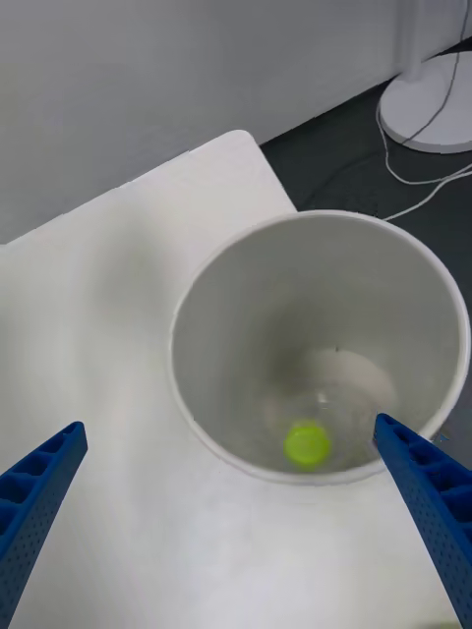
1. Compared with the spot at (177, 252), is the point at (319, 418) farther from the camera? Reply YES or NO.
NO
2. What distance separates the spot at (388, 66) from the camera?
Around 175.7 centimetres
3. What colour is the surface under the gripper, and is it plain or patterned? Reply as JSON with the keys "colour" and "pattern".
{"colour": "white", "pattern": "plain"}
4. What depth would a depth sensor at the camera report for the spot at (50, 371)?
Around 62.2 centimetres
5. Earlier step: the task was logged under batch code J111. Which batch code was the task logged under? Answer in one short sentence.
The task was logged under batch code J111.
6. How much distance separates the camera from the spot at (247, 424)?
Around 40.5 centimetres
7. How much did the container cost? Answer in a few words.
Can't tell from the photo.
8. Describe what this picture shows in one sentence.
A round white container with a small bright green object inside sits on a white surface, seen between two blue gripper fingers.
